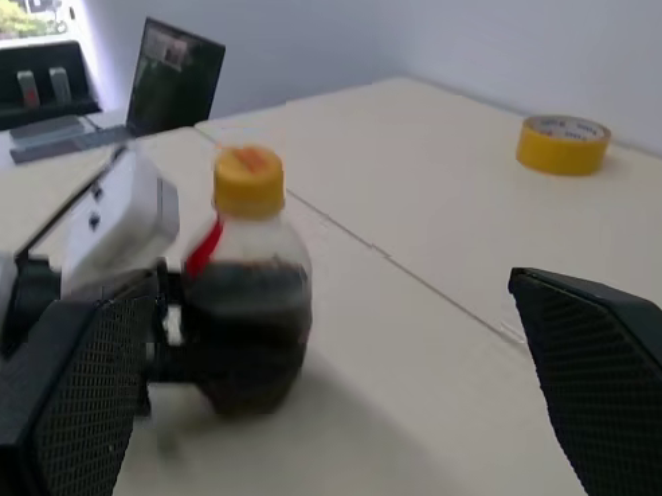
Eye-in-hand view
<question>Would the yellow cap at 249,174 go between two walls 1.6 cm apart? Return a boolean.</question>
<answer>False</answer>
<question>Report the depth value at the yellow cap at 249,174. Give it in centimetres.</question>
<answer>Approx. 22.6 cm.</answer>
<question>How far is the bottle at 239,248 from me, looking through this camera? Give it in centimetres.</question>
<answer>Approx. 23.8 cm.</answer>
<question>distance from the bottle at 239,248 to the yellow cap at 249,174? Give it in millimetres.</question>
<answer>Approx. 34 mm.</answer>
